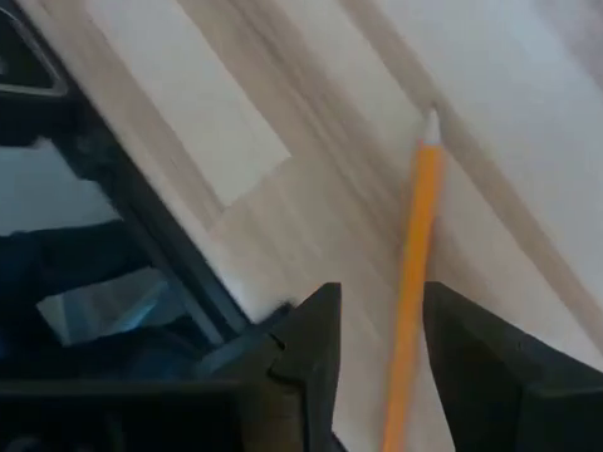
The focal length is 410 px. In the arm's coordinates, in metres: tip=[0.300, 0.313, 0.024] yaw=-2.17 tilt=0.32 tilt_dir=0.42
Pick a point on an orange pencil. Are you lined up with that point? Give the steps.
Orange pencil: pixel (416, 239)
Spot straight below the gripper: (401, 265)
Gap right in the image ~ 0.005 m
Gap up in the image ~ 0.009 m
Image right, in the arm's axes = (cos(yaw), sin(yaw)) = (cos(-2.17), sin(-2.17)) = (-0.564, -0.826)
Image up, in the arm's axes = (-sin(yaw), cos(yaw)) = (0.826, -0.564)
Move = gap right * image right + gap up * image up = 0.005 * (-0.564, -0.826) + 0.009 * (0.826, -0.564) = (0.005, -0.009) m
Target = tip + move = (0.300, 0.313) + (0.005, -0.009) = (0.305, 0.304) m
Length of the move = sqrt(0.005**2 + (-0.009)**2) = 0.010 m
Lined up (within 0.02 m)? 0.010 < 0.02, so yes
